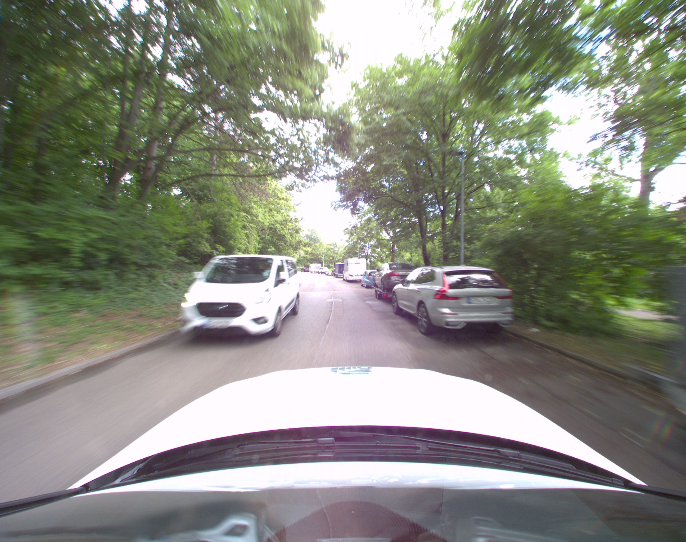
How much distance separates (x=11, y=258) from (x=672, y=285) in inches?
381

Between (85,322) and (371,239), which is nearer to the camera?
(85,322)

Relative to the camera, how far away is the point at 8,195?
5.66 metres

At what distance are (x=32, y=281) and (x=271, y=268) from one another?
5.14 metres

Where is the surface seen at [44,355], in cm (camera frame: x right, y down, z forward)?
(-476, 133, 402)

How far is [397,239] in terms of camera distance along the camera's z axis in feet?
64.0

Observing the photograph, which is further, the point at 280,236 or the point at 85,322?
the point at 280,236

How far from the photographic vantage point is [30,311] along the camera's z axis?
16.2ft

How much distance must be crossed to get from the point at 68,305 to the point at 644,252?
11.3 metres

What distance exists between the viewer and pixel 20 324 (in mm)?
4608

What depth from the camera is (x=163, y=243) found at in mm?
9477

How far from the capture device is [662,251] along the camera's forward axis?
14.1 ft

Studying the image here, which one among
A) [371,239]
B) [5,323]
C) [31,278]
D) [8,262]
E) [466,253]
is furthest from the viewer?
[371,239]

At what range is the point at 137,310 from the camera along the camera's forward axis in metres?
6.88

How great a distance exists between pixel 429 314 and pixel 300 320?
3.90 metres

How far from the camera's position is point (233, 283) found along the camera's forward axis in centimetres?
616

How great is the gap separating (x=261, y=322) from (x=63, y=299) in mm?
4402

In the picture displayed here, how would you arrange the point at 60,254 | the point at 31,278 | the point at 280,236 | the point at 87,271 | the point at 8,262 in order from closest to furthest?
the point at 8,262
the point at 31,278
the point at 60,254
the point at 87,271
the point at 280,236

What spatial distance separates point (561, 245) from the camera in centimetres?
579

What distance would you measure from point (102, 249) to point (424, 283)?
8.83 meters

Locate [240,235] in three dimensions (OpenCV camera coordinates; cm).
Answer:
(-613, -190, 1470)

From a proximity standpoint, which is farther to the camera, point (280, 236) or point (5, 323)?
point (280, 236)

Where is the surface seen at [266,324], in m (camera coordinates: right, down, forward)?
(-1.86, 1.24, 5.84)
